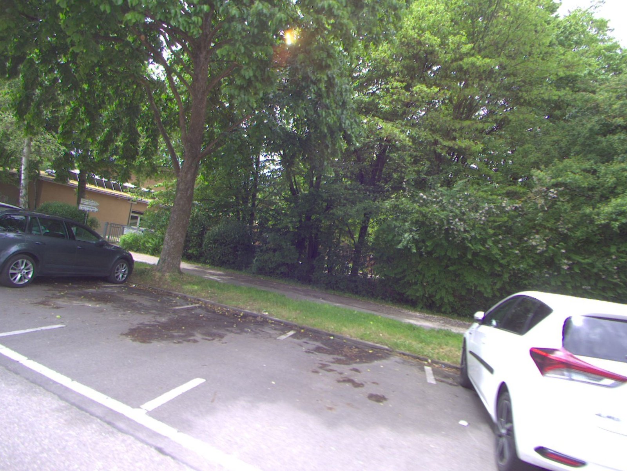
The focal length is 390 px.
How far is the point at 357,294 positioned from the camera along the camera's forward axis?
1529 cm

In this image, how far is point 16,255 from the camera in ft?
24.7

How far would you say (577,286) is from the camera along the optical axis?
10706 mm

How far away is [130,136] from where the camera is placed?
15.4m

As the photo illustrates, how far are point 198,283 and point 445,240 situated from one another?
760 cm

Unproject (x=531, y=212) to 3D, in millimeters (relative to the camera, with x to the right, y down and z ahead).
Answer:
(6659, -686, 11676)

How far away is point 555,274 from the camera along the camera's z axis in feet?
36.0

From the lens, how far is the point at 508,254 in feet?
38.2

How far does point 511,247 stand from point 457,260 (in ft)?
5.37

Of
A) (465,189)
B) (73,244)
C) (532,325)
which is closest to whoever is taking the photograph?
(532,325)

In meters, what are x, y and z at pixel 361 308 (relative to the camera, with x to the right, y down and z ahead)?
(1.40, 2.06, 11.22)

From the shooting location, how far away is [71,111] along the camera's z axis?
13.5 m

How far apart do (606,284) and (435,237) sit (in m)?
4.63

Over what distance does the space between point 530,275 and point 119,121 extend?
15069mm

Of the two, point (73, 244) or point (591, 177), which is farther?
point (591, 177)

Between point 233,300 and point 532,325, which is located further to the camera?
point 233,300

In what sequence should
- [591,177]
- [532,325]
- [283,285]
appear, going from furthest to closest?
[283,285] > [591,177] > [532,325]

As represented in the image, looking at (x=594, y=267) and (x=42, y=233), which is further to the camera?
(x=594, y=267)

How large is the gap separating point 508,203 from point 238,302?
26.7 feet

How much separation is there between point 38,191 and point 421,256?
30.4 metres

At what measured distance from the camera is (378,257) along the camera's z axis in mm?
14516

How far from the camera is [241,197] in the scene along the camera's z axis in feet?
84.2

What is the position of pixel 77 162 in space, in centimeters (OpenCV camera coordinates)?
(-1507, -447, 2513)
